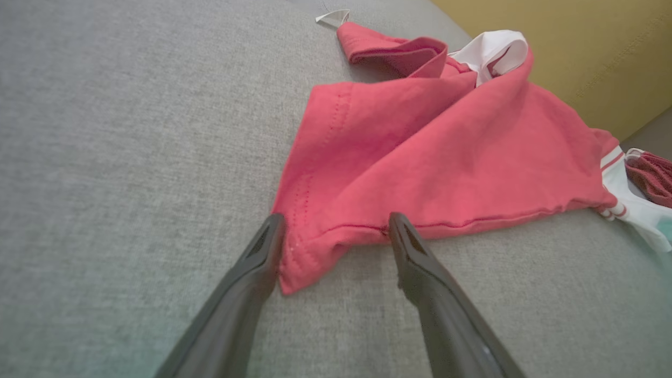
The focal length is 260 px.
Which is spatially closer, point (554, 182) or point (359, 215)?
point (359, 215)

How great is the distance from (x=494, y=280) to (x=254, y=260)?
11.7cm

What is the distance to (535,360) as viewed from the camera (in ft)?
0.369

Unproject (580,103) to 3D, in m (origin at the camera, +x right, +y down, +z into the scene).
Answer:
(0.581, -0.204, 0.614)

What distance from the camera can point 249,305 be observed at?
6.9 centimetres

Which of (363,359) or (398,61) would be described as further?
(398,61)

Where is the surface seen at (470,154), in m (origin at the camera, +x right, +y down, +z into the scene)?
(0.084, -0.022, 0.166)

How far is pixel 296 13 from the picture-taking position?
25.2 cm

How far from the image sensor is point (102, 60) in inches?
4.66

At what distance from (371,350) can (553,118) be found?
0.305 meters

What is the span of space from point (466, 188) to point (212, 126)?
13.7cm

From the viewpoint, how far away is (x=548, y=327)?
0.411 feet

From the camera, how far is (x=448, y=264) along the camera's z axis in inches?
4.88

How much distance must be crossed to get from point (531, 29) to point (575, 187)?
2.508 feet

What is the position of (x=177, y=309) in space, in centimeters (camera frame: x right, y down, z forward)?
(-4.7, 3.6, 7.6)

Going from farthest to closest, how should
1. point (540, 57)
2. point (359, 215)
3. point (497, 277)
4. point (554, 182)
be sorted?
point (540, 57) → point (554, 182) → point (497, 277) → point (359, 215)

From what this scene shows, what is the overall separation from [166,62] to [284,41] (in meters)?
0.089

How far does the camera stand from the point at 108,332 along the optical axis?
67 millimetres

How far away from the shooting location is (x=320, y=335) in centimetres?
8.6

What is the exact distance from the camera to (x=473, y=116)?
16.6cm

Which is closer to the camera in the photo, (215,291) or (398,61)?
(215,291)

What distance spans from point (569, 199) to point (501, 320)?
0.130 m

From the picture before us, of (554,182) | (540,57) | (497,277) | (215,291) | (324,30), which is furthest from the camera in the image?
(540,57)
